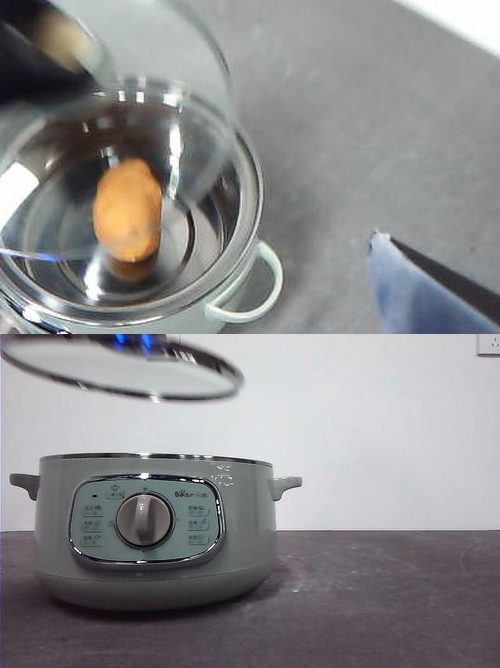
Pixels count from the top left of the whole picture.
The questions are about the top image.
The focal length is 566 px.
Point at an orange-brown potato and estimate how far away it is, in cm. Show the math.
Position in the image: (128, 209)
Endpoints: (127, 160), (127, 261)
Apparent size = 261 − 160 = 101 px
Physical size ≈ 9.1 cm
Depth = focal length × physical size ÷ apparent size = 566 × 9.1 ÷ 101 = 51.0 cm
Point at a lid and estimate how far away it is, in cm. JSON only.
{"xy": [149, 48], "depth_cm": 75.9}
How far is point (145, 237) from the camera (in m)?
0.49
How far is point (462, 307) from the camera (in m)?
0.10
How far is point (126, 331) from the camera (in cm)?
41.1
